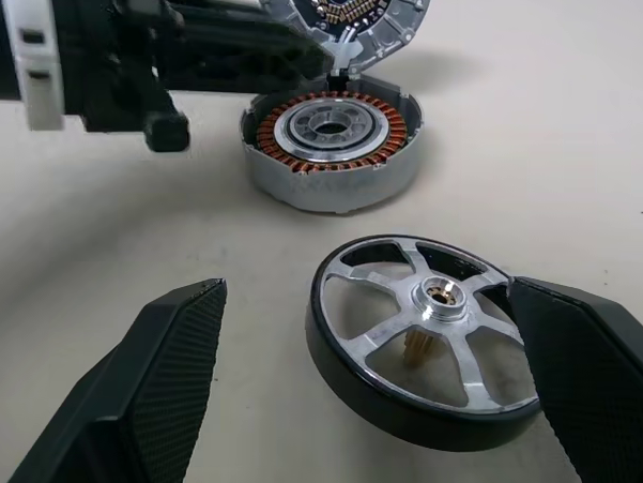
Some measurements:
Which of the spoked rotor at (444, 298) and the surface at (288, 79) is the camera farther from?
The surface at (288, 79).
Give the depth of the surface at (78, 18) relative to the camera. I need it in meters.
0.132 meters.
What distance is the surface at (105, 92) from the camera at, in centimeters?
14.6 centimeters.
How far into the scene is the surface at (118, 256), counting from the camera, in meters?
0.197 meters.
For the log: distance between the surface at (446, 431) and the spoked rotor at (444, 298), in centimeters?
4.2 centimeters.
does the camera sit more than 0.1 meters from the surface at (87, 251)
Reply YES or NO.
YES.
